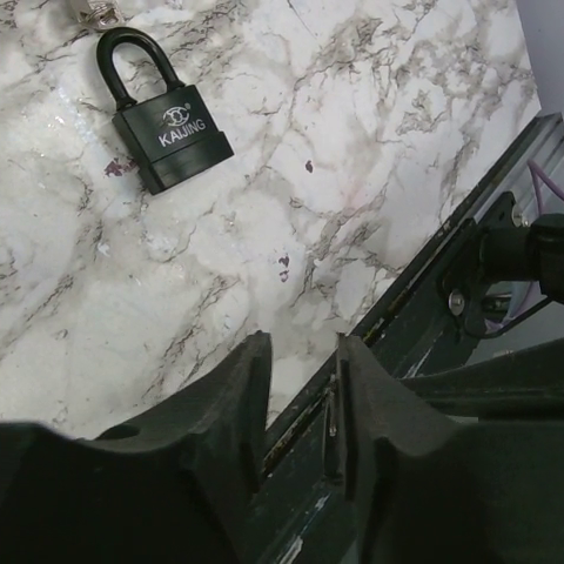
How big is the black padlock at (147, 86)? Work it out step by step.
True size ≈ 8.8 cm
Edge pixels: (118, 28), (192, 175)
Apparent size = sqrt((192 - 118)^2 + (175 - 28)^2) = 165 px
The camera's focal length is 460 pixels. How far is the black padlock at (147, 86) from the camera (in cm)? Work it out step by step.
Depth = focal length * true size / apparent size = 460 * 8.8 / 165 = 24.5 cm
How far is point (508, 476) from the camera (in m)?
0.032
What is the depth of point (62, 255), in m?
0.249
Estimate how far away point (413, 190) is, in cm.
46.2
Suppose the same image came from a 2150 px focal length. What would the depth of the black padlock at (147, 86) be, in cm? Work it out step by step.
Depth = focal length * true size / apparent size = 2150 * 8.8 / 165 = 114.7 cm
